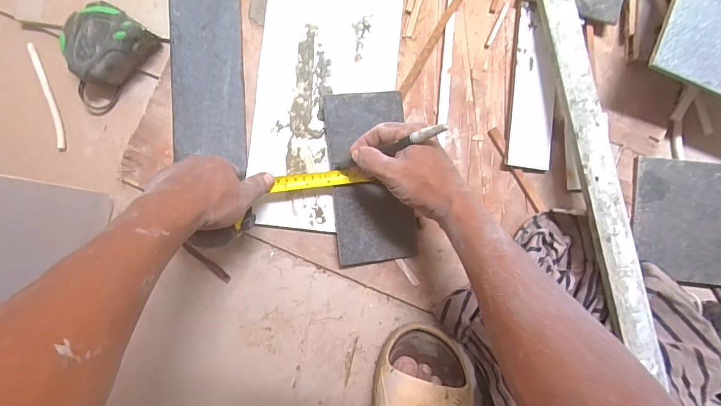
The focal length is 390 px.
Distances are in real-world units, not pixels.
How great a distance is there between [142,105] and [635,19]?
2.040ft

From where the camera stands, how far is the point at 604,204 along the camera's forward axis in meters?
0.44

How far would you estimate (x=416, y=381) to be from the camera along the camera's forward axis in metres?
0.43

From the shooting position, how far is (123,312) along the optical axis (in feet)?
0.79

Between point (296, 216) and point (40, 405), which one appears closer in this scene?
point (40, 405)

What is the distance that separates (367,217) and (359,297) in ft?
0.34

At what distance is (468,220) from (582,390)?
148 millimetres

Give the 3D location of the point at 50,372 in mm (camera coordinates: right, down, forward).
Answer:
(-154, 84, 192)

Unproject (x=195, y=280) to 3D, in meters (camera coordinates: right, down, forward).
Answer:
(-0.203, 0.095, 0.479)

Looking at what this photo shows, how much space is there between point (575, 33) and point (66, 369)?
1.790ft

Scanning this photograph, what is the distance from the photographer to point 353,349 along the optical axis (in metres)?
0.49

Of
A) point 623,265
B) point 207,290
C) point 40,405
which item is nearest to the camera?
point 40,405

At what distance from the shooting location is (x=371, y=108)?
1.523ft

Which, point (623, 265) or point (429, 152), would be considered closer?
point (429, 152)

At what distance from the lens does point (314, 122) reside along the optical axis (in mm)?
479

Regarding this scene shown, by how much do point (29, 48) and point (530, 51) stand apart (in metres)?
0.62

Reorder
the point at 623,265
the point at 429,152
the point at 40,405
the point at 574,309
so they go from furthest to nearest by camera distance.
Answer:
the point at 623,265, the point at 429,152, the point at 574,309, the point at 40,405

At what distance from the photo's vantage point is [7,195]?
1.147 feet

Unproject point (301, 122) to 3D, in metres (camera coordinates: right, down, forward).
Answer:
(-0.073, -0.098, 0.478)

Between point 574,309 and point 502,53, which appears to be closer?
point 574,309

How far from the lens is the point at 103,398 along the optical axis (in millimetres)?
223

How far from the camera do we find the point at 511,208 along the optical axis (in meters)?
0.50

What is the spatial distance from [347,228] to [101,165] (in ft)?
1.03
